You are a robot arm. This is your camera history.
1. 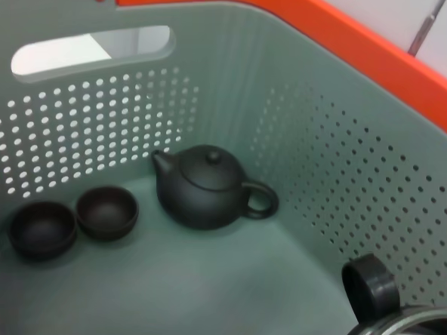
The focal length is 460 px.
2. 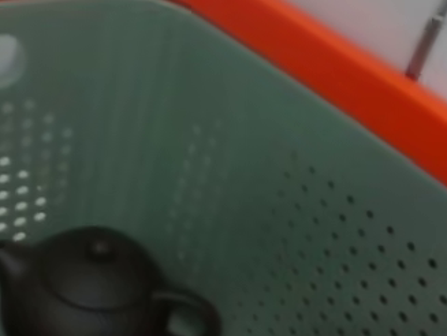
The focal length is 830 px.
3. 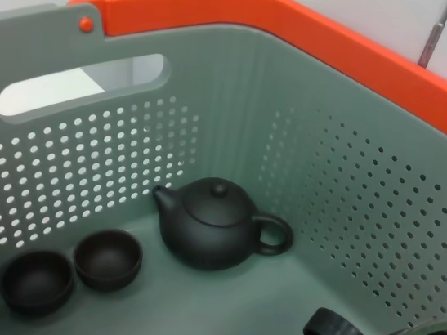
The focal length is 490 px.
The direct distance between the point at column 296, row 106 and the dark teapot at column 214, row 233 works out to 11.0 cm.
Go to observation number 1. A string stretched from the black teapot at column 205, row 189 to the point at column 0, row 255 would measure 15.8 cm.
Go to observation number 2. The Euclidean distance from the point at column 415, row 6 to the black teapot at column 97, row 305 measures 18.9 cm.
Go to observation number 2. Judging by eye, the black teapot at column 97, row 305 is 37.4 cm from the camera.
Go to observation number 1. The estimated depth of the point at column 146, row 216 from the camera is 38.8 cm.
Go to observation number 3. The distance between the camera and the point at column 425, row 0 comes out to 28.0 cm.
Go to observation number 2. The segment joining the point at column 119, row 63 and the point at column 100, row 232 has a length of 8.5 cm.
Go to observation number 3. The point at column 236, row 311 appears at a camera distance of 36.2 cm.
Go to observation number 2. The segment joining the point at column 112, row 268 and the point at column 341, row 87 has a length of 14.1 cm.
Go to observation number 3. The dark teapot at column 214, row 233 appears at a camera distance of 36.3 cm.
